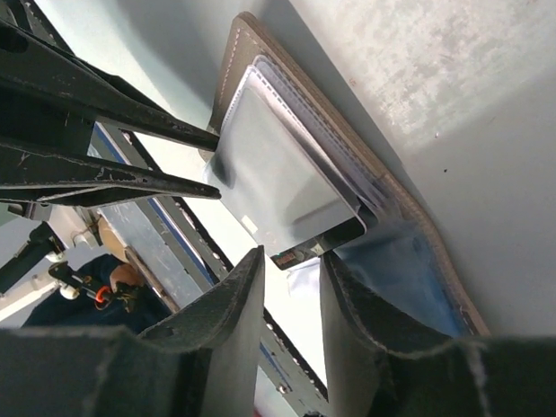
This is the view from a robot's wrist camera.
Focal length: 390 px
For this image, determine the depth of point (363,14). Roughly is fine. 9 cm
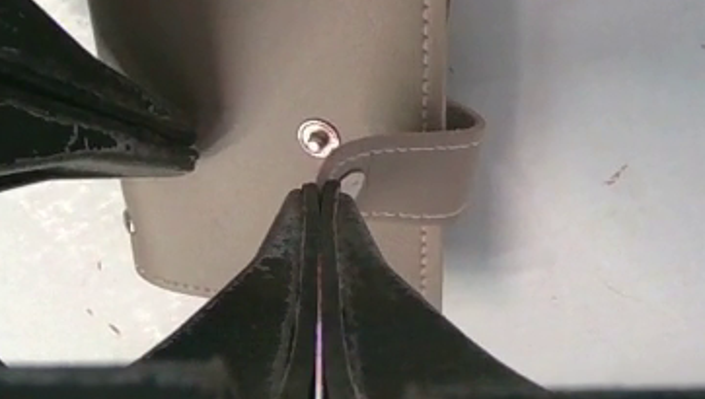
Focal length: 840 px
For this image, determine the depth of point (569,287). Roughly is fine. 20 cm
